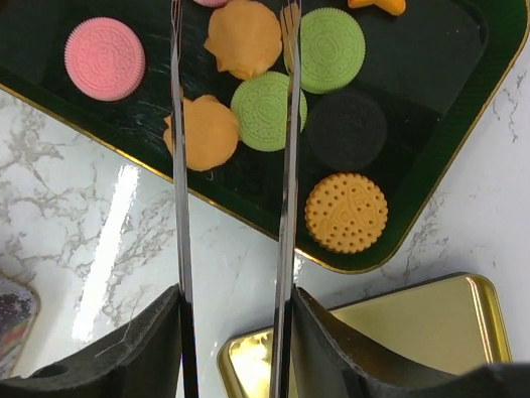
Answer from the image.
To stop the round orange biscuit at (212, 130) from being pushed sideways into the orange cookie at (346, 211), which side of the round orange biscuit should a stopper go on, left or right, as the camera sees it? Right
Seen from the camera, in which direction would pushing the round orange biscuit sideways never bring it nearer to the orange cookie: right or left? Left
